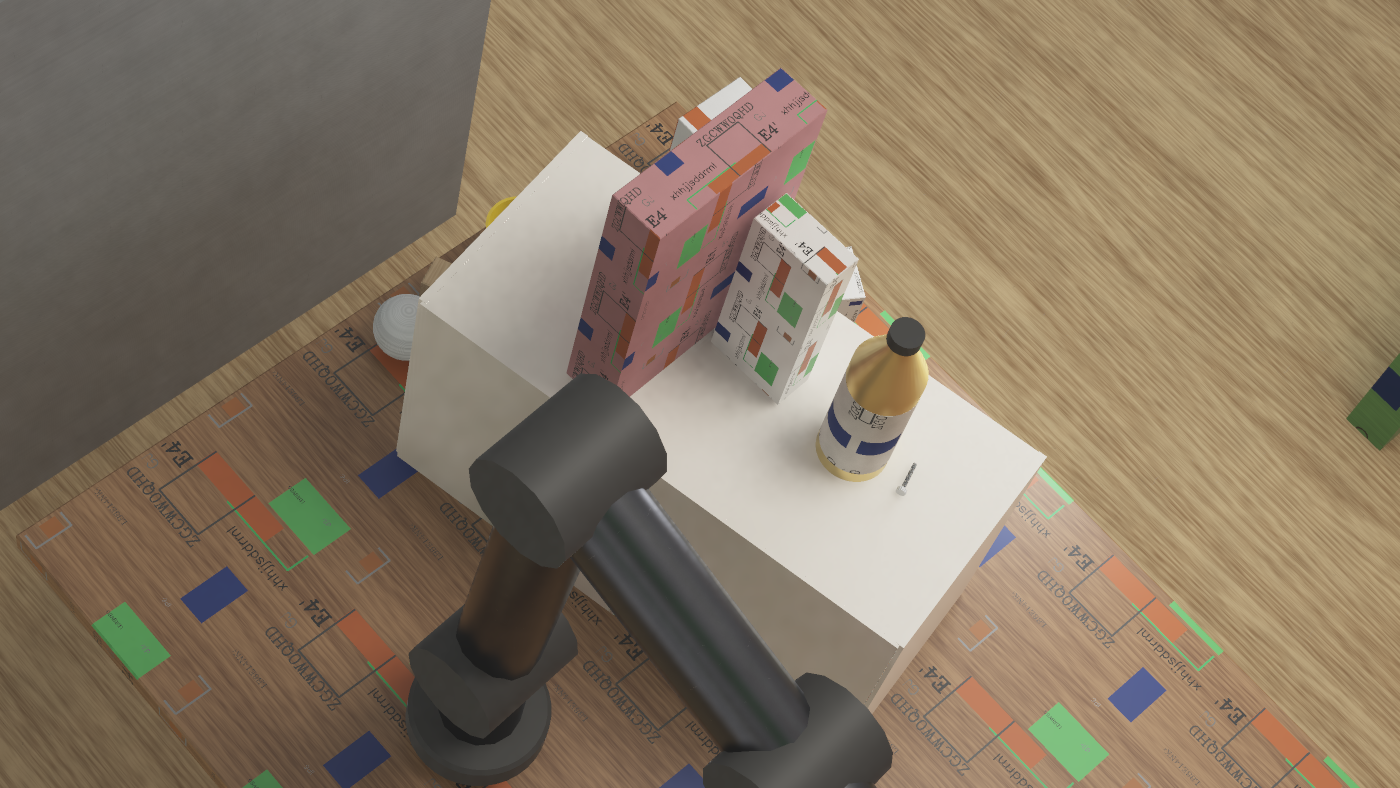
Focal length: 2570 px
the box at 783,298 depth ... 2.2 metres
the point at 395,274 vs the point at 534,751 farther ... the point at 395,274
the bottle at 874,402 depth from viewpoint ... 2.1 metres
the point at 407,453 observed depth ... 2.5 metres
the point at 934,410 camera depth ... 2.3 metres
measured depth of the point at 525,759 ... 2.4 metres
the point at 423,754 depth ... 2.4 metres
